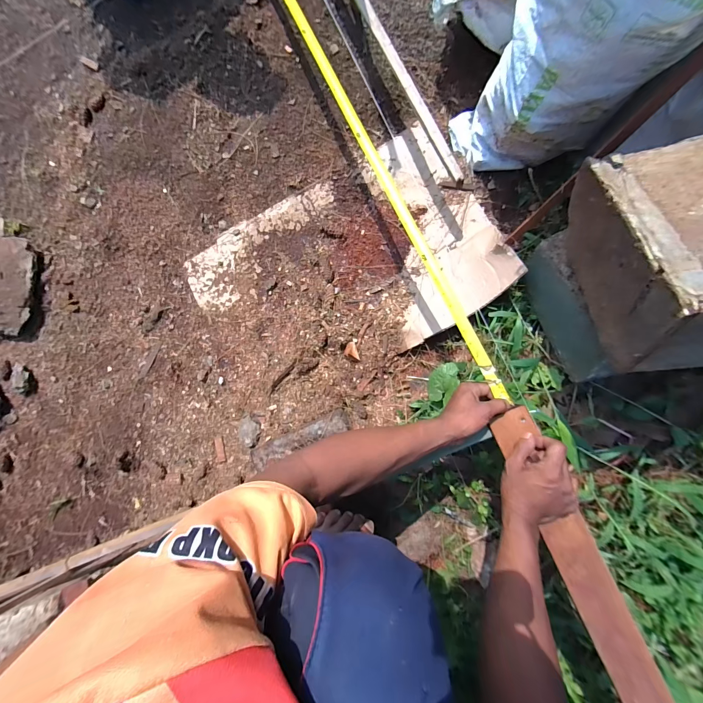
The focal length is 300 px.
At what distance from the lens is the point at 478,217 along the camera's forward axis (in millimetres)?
694

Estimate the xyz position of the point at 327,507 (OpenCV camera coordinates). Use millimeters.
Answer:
(-41, 273, 525)

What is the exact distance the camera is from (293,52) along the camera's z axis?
2.651 feet

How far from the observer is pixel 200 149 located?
823 mm

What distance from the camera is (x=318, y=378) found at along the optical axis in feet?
2.432

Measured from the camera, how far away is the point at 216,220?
0.819 meters

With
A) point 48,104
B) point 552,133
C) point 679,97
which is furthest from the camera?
point 48,104

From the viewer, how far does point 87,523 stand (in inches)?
33.16

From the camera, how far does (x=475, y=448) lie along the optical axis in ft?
2.268

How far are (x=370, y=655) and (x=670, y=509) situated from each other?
2.648ft

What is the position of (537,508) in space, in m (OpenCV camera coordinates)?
(0.264, 0.223, 0.425)

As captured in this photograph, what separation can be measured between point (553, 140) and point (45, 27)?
1513 mm

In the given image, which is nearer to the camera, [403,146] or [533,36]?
[533,36]

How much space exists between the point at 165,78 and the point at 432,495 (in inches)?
52.42

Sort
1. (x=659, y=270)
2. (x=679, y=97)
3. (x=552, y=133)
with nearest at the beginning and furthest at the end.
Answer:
(x=659, y=270) < (x=679, y=97) < (x=552, y=133)

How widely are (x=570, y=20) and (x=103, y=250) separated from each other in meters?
1.108

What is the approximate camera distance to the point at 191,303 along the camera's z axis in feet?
2.726

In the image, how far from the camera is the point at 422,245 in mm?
554

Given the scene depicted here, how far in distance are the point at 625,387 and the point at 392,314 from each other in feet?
1.593

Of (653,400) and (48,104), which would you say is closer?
(653,400)

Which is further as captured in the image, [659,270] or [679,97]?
[679,97]

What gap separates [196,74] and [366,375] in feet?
3.125

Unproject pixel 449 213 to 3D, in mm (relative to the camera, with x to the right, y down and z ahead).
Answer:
(235, -329, 718)
